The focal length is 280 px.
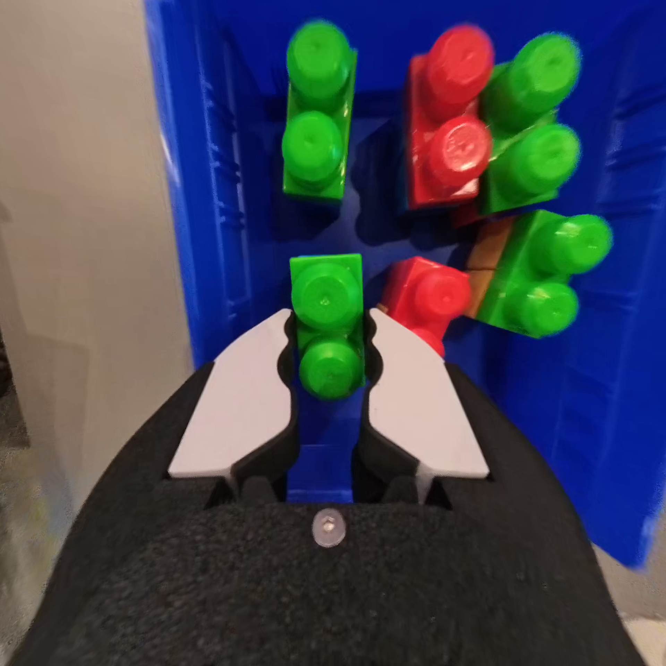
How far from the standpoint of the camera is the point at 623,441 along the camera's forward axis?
0.143m

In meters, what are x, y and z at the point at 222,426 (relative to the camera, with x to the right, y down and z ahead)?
(-0.028, 0.024, 0.072)

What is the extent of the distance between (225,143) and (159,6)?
1.81 inches

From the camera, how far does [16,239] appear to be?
0.690 feet

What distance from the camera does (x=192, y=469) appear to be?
0.203 ft

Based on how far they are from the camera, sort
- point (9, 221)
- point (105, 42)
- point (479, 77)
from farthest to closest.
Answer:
point (9, 221), point (105, 42), point (479, 77)

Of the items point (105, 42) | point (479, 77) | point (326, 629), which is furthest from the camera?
point (105, 42)

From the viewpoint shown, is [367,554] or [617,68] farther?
[617,68]

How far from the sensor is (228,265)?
5.55 inches

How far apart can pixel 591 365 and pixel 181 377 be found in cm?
28.3

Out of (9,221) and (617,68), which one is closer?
(617,68)

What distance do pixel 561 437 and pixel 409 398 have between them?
0.164 meters

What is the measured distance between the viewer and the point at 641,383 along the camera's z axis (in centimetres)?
13.4

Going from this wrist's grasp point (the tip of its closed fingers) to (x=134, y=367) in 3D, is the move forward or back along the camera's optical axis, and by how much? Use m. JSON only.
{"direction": "forward", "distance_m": 0.089}

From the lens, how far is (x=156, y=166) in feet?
0.644

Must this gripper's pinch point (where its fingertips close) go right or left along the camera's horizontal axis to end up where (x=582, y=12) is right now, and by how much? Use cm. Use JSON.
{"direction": "right", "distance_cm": 11.7}

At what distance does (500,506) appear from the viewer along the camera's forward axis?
0.056 m

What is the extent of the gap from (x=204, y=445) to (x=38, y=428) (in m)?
0.298

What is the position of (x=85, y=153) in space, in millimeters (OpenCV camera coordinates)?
(-173, -126, 196)

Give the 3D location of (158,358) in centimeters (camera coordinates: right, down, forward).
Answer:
(-14.4, 2.1, 23.0)

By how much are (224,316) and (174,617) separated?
114mm

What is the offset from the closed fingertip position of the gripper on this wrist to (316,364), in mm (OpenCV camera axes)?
(-6, 22, -28)

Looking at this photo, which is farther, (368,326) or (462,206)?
(462,206)

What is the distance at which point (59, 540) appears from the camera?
10.87 inches

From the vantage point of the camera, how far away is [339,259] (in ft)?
0.398

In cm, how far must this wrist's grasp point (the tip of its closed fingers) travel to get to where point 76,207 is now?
21.3

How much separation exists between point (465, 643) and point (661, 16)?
0.234 m
